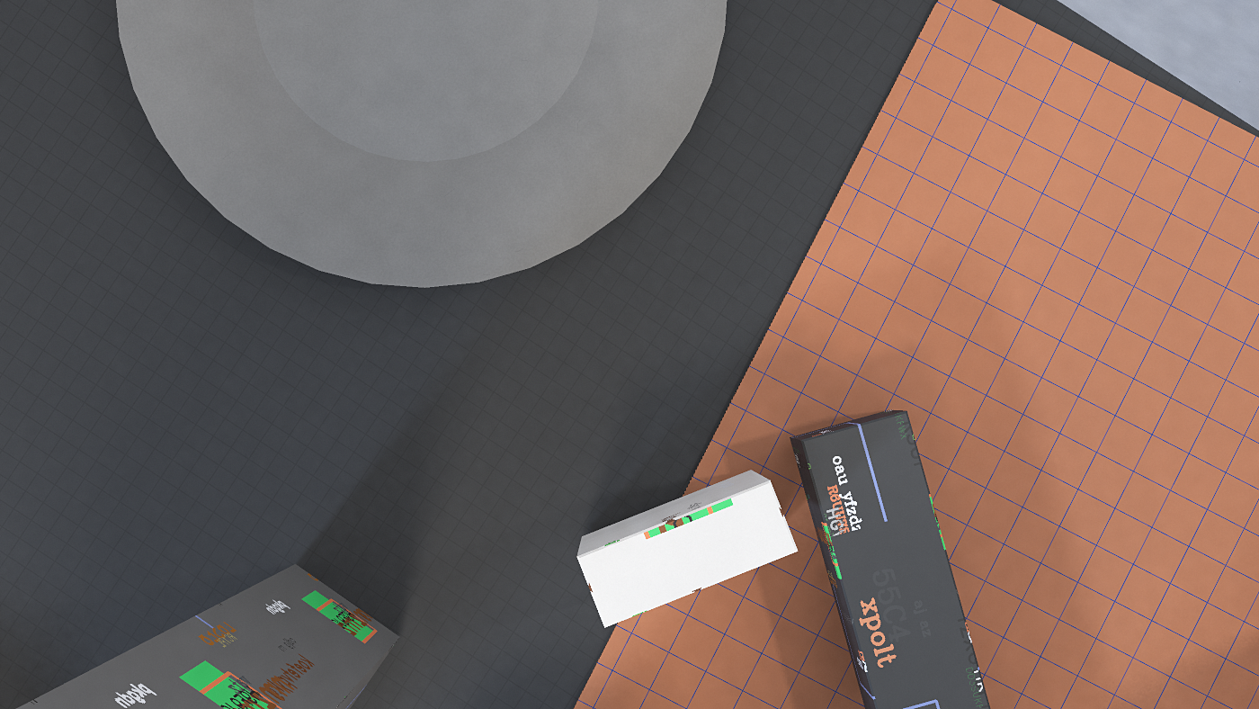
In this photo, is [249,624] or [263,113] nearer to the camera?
[249,624]

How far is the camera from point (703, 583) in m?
0.50

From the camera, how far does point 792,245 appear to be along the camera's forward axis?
0.58m

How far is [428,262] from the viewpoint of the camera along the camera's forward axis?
56.2 cm

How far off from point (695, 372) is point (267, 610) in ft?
0.63

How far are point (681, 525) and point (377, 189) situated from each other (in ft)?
0.62

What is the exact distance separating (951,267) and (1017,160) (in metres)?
0.05

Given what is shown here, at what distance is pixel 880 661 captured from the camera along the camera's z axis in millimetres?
533

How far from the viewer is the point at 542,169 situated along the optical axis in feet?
1.86

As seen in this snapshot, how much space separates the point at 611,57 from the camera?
22.50 inches

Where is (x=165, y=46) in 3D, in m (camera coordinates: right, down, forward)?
(-0.186, -0.123, 0.565)

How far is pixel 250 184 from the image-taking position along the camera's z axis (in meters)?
0.56

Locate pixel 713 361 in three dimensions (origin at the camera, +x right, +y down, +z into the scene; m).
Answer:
(0.034, 0.003, 0.576)

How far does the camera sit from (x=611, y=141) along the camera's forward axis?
566 millimetres

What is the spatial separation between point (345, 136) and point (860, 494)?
25.0cm

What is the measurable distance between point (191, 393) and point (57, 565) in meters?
0.09

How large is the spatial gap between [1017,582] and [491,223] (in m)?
0.26

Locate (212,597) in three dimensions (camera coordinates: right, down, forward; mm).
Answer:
(-169, 98, 571)

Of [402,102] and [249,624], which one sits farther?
[402,102]

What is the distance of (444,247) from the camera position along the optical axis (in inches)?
22.17

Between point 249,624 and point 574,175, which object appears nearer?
point 249,624
